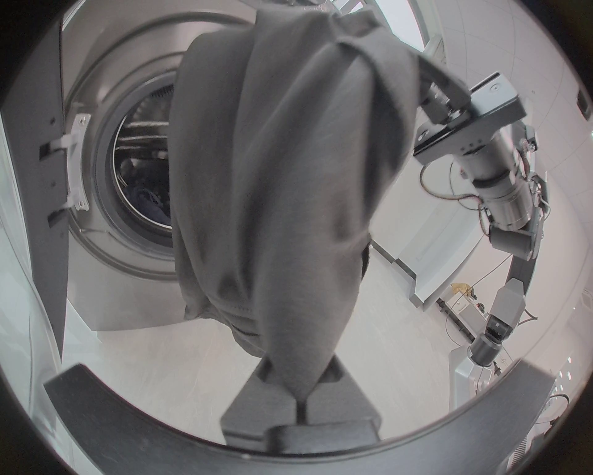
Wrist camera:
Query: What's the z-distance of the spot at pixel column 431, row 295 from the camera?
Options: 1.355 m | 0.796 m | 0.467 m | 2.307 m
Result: 1.355 m
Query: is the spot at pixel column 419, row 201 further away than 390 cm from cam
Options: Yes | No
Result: No
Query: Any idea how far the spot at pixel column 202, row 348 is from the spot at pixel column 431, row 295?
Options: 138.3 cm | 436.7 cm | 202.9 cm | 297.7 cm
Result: 202.9 cm
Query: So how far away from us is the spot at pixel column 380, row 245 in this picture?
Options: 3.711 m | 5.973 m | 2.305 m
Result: 2.305 m
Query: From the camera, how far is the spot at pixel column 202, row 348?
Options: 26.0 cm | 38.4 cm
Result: 38.4 cm
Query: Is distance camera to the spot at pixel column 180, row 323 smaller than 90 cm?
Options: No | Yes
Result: Yes
